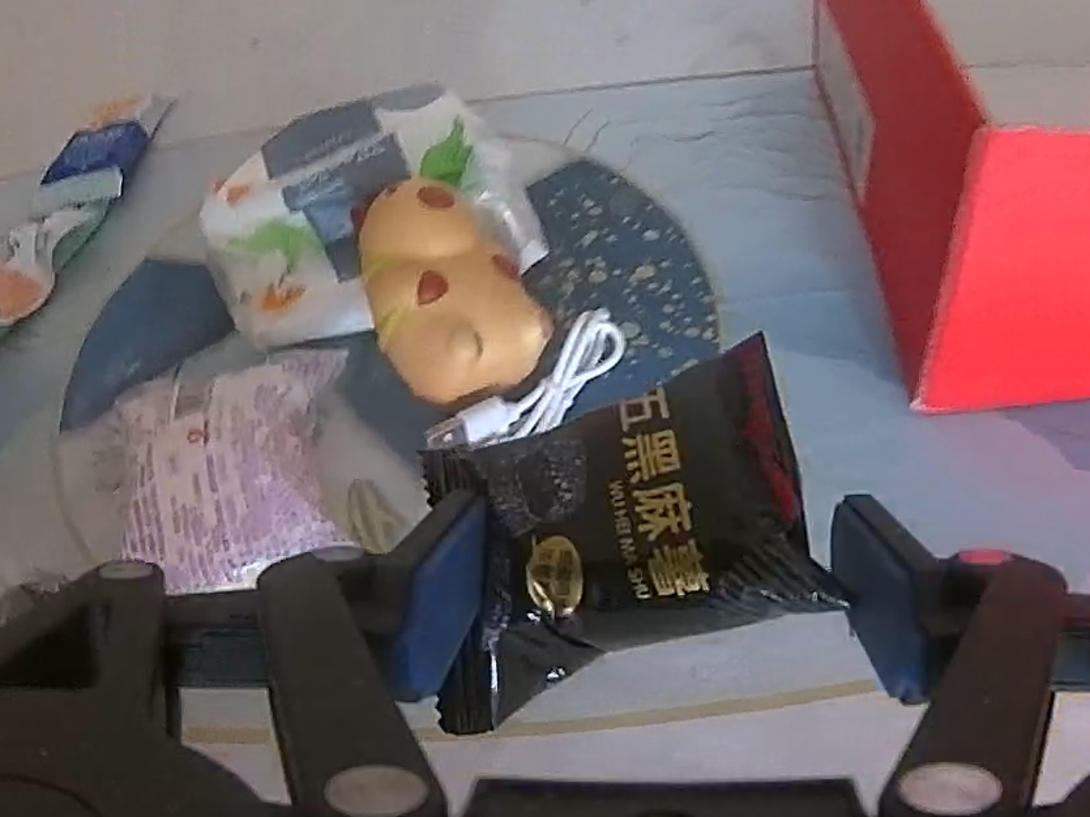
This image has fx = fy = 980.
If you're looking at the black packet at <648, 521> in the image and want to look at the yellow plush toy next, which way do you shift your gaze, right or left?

left

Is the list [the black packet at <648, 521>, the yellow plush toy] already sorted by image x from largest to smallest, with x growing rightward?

yes

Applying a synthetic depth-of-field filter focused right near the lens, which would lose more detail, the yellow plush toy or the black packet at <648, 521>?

the yellow plush toy

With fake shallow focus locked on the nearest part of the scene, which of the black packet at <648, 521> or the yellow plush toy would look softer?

the yellow plush toy

